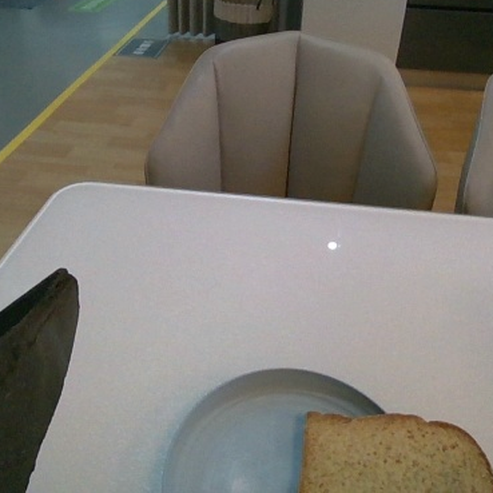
remaining stroke from the fingertips to the plate at pixel (234,440): 198 mm.
the plate at pixel (234,440) left-right relation to gripper: Left.
fingers-to-plate at pixel (234,440) vertical offset, gripper frame: Down 341 mm.
